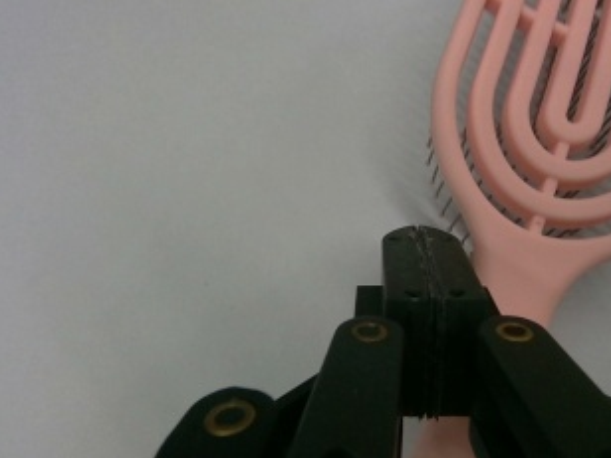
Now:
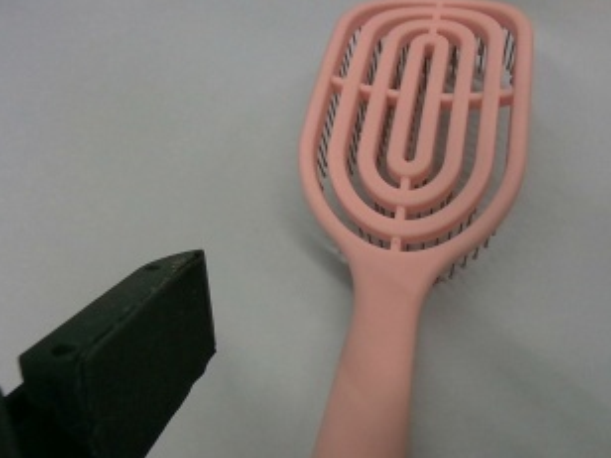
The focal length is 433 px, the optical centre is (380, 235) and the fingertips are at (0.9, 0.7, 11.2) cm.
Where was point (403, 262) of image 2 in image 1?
[543, 249]
